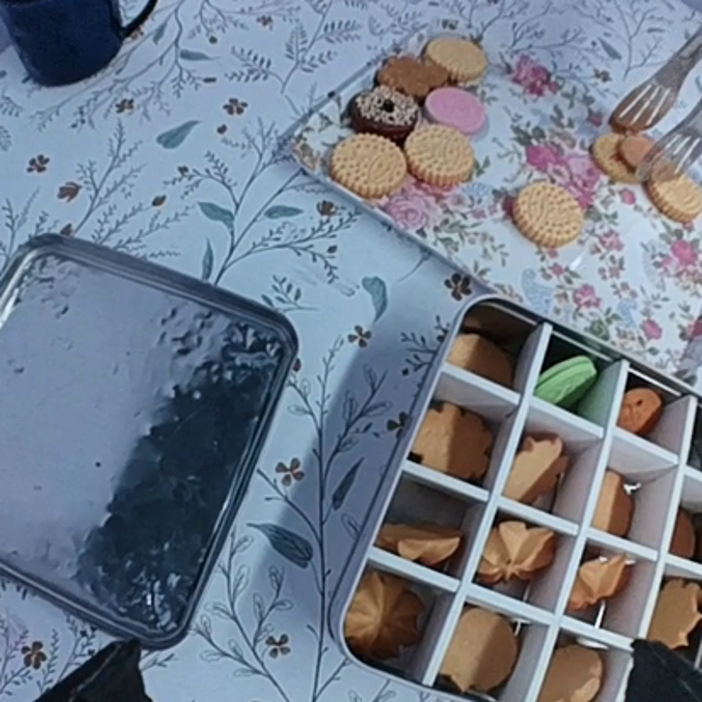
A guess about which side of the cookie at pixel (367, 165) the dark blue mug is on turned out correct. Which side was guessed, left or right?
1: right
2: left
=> 2
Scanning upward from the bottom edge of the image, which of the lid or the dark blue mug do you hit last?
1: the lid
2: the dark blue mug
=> 2
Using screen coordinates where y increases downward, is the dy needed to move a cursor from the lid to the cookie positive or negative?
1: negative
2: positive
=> 1
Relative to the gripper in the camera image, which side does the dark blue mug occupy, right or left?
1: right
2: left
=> 2
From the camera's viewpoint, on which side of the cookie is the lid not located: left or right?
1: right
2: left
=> 1
